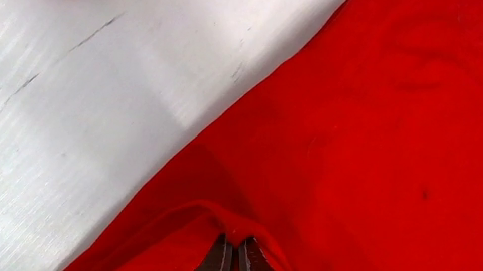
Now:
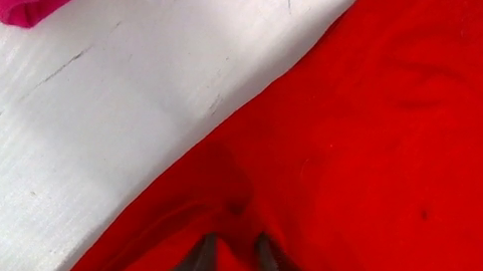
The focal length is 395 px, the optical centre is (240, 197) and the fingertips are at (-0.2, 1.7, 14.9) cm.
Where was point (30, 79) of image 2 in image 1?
[65, 44]
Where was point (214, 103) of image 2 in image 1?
[236, 72]
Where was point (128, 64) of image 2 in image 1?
[156, 32]
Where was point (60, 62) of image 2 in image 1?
[94, 28]
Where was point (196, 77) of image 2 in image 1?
[219, 47]
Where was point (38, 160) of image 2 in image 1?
[67, 125]
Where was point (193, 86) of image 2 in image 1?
[215, 57]
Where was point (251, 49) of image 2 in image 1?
[271, 21]
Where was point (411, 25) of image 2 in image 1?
[413, 9]
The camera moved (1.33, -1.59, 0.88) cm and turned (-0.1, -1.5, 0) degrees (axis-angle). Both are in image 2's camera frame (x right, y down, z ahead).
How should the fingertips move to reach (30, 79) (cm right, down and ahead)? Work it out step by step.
Same point in image 1: (65, 44)
Lens distortion: small
Without the rotation = (65, 44) rotated by (0.1, 1.5, 0) degrees = (77, 45)
Shift in x = 77 - 30 = 47 px
Pixels from centre = 77 - 240 = -163 px
Depth = (focal length * move right - pixels from centre * move ahead) / shift = (395 * 1.33 - (-163) * 0.88) / 47 = (525.35 - (-143.44)) / 47 = 668.79 / 47 = 14.2 cm
Right of the camera = (x - centre x) * depth / focal length = (30 - 240) * 14.2 / 395 = -7.5 cm
Down from the camera = (y - centre y) * depth / focal length = (79 - 197) * 14.2 / 395 = -4.2 cm
From the fingertips = (right, down, depth) - fingertips = (-7.5, -4.2, 14.2) - (-0.2, 1.7, 14.9) = (-7.3, -5.9, -0.7) cm
Would the fingertips close on that exact spot? no
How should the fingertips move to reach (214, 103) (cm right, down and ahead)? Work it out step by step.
Same point in image 1: (236, 72)
Lens distortion: small
Without the rotation = (236, 72) rotated by (0.1, 1.5, 0) degrees = (246, 71)
Shift in x = 246 - 214 = 32 px
Pixels from centre = 246 - 240 = 6 px
Depth = (focal length * move right - pixels from centre * move ahead) / shift = (395 * 1.33 - 6 * 0.88) / 32 = (525.35 - 5.28) / 32 = 520.07 / 32 = 16.3 cm
Right of the camera = (x - centre x) * depth / focal length = (214 - 240) * 16.3 / 395 = -1.1 cm
Down from the camera = (y - centre y) * depth / focal length = (103 - 197) * 16.3 / 395 = -3.9 cm
From the fingertips = (right, down, depth) - fingertips = (-1.1, -3.9, 16.3) - (-0.2, 1.7, 14.9) = (-0.9, -5.6, 1.4) cm
Would the fingertips close on that exact spot? no
